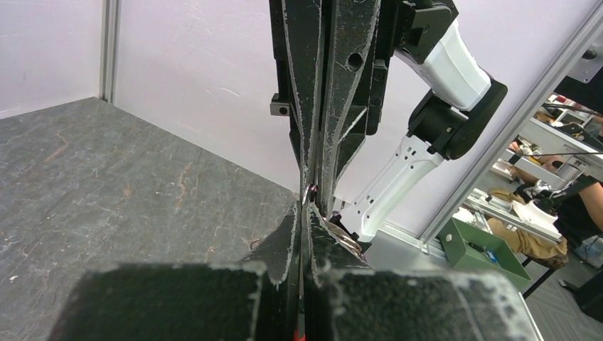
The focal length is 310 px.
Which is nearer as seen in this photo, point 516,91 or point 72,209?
point 72,209

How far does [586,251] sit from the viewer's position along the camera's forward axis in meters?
3.287

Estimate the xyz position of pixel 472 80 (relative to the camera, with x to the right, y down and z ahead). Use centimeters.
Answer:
(21.9, -11.9, 40.1)

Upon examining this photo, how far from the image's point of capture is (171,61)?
0.826 meters

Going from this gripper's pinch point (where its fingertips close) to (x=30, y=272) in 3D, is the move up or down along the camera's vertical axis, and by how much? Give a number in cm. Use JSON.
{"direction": "down", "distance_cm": 12.6}

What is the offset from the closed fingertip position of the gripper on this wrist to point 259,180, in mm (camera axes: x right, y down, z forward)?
(-125, 7, 681)

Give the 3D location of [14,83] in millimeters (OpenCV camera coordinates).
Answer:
(-637, -192, 665)

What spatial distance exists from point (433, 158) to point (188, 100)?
682mm

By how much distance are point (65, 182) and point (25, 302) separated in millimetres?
253

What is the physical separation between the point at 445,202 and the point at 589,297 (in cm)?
267.4

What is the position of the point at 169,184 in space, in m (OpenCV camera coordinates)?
(-0.307, 0.030, 0.688)

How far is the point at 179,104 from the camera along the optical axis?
0.877 m

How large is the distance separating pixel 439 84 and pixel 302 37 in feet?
0.940

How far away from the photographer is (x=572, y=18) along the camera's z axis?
593 mm

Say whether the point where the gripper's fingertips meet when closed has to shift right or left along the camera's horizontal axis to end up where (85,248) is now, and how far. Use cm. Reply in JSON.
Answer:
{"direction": "left", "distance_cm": 35.5}

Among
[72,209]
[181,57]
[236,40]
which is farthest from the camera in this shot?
[181,57]

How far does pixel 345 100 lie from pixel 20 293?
0.515 m

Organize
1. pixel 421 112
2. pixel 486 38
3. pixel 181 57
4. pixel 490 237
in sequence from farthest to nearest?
pixel 490 237 → pixel 181 57 → pixel 486 38 → pixel 421 112

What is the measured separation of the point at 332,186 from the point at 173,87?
0.834 m

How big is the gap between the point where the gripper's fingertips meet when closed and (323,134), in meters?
0.040

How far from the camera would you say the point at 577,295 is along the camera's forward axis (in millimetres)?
2546

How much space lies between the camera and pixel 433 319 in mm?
30

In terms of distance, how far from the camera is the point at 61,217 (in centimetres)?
52.0

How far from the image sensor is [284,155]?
869mm

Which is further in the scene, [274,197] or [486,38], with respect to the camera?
[274,197]

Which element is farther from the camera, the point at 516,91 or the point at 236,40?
the point at 236,40

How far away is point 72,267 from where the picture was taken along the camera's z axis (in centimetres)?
46.0
